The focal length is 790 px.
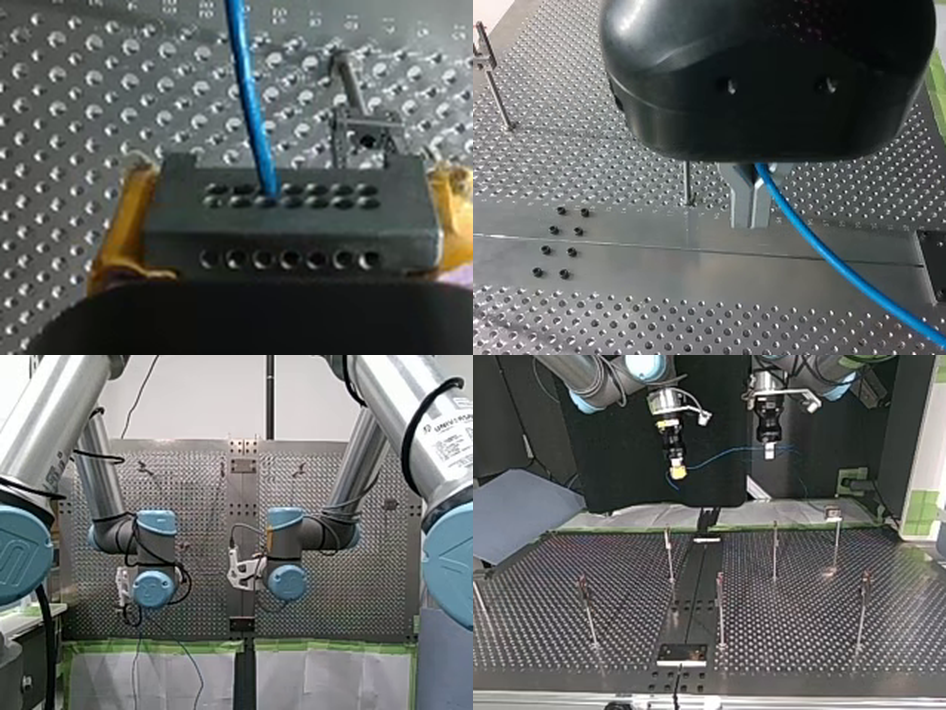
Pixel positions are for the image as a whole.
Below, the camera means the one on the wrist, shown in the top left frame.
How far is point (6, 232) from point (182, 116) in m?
0.124

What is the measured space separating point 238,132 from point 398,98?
99 millimetres

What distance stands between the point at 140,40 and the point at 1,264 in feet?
0.523

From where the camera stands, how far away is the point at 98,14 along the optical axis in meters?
0.453

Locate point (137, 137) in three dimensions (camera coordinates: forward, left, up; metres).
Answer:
(0.489, 0.060, 0.024)

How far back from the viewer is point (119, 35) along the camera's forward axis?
45.8 cm

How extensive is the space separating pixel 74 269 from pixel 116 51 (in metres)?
0.155

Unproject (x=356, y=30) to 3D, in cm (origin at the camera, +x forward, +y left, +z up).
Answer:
(45.0, -6.9, 8.5)

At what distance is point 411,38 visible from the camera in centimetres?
44.9

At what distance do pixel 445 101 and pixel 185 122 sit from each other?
0.157 metres

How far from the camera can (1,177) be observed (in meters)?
0.467

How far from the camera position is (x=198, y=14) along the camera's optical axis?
1.479 ft

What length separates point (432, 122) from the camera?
1.545 feet

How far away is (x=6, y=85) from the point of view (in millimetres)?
478

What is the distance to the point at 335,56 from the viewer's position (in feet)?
1.506

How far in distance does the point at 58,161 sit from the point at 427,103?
0.745 ft

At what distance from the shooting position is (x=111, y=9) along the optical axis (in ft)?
1.482

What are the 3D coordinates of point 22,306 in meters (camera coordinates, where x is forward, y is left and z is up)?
(0.507, 0.133, -0.080)
